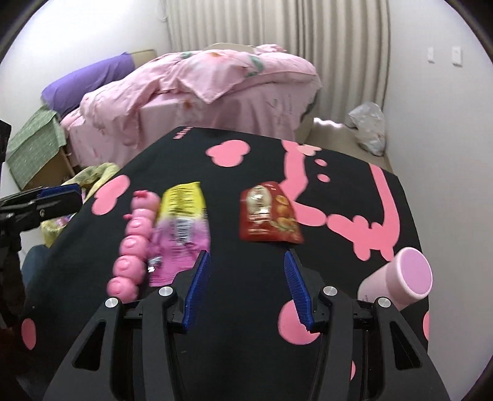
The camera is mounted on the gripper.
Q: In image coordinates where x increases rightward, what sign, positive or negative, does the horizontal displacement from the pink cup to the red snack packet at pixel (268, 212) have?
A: Negative.
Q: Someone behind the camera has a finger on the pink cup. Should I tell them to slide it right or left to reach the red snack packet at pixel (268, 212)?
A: Left.
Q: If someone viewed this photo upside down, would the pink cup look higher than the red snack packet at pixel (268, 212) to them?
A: Yes.
